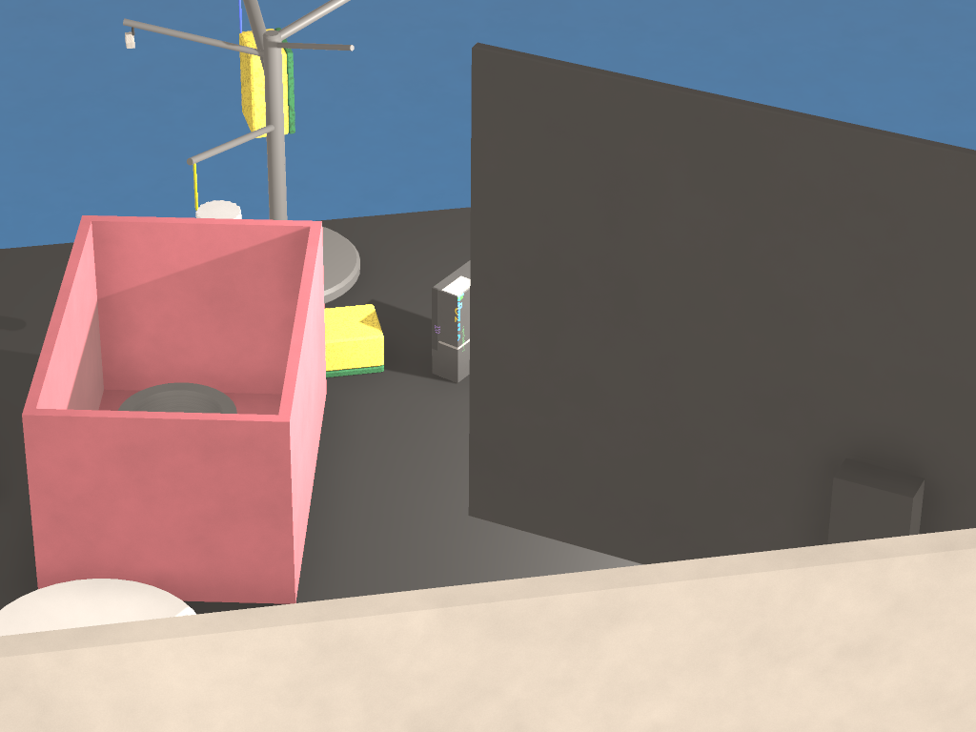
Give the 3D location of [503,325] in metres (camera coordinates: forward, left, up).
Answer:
(2.024, -0.011, 0.028)

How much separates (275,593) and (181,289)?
12.74 inches

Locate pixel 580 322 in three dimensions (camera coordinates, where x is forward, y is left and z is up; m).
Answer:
(1.995, -0.063, 0.030)

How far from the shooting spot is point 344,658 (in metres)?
1.731

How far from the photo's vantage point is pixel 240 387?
8.252 ft

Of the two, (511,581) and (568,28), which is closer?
(511,581)

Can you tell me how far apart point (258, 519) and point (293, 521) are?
2.6 centimetres

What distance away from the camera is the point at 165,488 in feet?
7.277

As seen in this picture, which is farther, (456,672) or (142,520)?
(142,520)

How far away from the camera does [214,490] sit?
7.275ft

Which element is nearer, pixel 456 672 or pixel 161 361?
pixel 456 672

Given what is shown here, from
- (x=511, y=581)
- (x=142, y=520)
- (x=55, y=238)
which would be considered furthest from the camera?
(x=55, y=238)

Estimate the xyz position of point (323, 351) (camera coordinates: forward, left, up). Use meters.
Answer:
(2.483, 0.139, 0.013)

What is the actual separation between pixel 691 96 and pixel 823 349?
0.192 meters

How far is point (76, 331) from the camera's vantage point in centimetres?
237.0

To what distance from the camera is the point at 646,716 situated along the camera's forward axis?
180.1 cm

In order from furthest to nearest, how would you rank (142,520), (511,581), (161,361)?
(161,361)
(142,520)
(511,581)

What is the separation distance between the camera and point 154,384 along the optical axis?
251.7cm

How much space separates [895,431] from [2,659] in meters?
0.612

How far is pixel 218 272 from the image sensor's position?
2453mm

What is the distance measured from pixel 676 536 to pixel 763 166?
12.17 inches

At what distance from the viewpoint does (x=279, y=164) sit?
2625 millimetres

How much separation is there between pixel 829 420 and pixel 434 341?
64.9 centimetres
